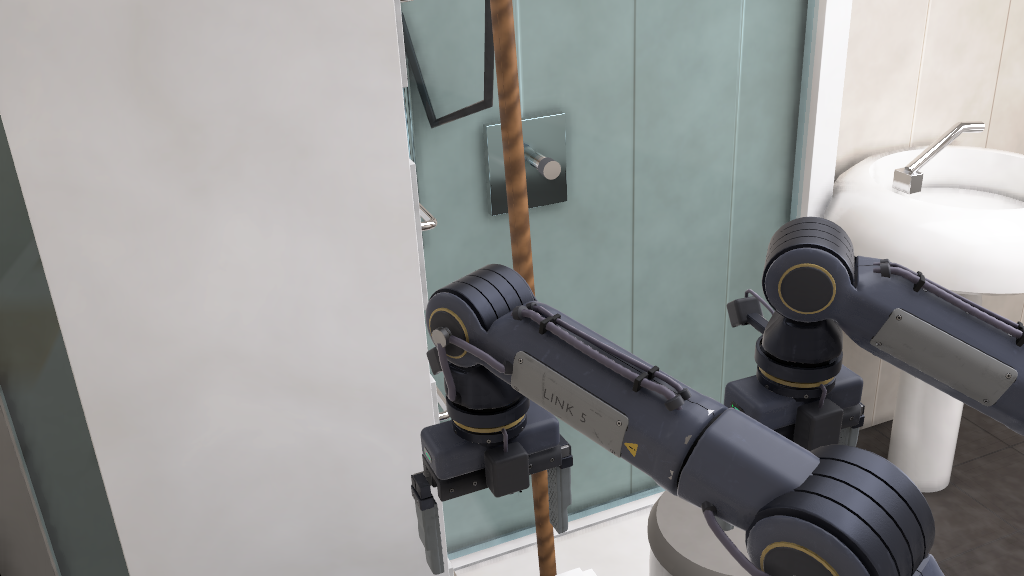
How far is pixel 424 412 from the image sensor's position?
1723mm

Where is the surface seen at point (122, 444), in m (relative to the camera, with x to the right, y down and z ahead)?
(-0.611, 0.245, 1.520)

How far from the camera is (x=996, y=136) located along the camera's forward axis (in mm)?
2892

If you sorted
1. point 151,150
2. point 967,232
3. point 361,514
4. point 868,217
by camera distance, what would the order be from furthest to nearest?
point 868,217 → point 967,232 → point 361,514 → point 151,150

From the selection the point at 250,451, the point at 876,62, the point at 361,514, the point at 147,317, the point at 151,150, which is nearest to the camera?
the point at 151,150

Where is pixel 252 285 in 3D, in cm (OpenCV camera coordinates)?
(-40.3, -0.4, 150.5)

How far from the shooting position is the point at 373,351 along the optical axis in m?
1.64

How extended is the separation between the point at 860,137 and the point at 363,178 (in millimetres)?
1693

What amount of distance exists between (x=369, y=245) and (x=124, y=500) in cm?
56.9

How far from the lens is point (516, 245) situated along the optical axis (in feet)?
5.27

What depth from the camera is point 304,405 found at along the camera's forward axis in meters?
1.62

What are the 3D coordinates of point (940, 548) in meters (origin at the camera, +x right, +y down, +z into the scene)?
(1.169, 0.711, 2.644)

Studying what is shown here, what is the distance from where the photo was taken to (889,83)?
2.65 meters

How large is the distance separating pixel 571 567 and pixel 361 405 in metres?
1.15

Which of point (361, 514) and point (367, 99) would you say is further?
point (361, 514)

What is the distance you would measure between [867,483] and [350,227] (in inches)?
42.32

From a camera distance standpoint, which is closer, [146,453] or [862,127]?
[146,453]

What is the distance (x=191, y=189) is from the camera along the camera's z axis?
1.41 metres

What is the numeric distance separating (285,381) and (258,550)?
0.33 meters

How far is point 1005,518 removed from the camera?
274.2 centimetres

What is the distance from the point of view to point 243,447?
160.7 cm

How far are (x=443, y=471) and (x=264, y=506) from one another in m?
0.98

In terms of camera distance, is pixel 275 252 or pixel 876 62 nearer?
pixel 275 252
